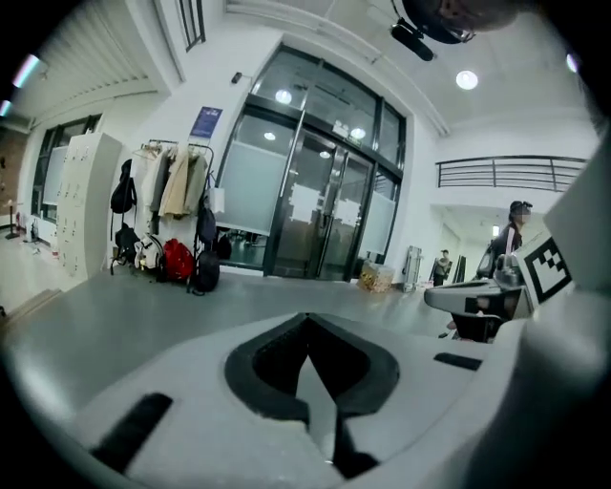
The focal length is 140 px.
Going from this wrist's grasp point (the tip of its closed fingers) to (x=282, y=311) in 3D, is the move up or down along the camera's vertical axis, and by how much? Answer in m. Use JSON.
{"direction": "down", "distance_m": 0.720}

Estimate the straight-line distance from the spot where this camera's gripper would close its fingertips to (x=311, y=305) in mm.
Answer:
1820

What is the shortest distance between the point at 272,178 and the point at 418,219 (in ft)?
11.984

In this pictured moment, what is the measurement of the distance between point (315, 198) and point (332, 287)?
162.1 cm

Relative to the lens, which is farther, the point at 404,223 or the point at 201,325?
the point at 404,223

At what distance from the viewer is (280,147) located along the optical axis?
209.9cm

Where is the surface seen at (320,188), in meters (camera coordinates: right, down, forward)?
(0.245, -0.923, 2.444)

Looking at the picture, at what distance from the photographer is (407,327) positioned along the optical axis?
4.969ft

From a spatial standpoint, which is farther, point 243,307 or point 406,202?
point 406,202

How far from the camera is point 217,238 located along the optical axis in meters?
2.022

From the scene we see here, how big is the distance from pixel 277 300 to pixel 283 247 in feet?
3.065

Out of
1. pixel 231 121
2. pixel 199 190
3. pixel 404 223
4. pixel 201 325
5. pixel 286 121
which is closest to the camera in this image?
pixel 201 325

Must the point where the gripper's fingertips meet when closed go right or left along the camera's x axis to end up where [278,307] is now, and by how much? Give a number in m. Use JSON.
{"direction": "left", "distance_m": 0.327}

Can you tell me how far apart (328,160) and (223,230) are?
2.156 meters

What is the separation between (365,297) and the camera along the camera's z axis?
2329 mm

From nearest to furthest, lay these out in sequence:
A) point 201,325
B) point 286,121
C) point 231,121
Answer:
1. point 201,325
2. point 231,121
3. point 286,121

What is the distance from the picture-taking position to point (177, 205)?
3.428 feet

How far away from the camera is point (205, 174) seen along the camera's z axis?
1.344 m

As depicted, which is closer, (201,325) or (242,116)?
(201,325)

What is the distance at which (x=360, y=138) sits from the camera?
2.631 m

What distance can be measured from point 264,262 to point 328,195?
1.615m

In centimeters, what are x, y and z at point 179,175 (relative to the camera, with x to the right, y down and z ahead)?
(-121.1, -62.6, 103.3)

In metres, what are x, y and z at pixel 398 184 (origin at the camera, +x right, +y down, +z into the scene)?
(2.373, -1.448, 3.206)

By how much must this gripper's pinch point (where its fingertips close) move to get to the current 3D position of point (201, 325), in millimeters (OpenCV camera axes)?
(-856, 633, 810)

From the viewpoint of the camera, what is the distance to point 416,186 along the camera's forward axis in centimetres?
300.2

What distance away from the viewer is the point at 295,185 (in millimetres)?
2275

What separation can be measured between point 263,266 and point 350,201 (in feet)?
6.628
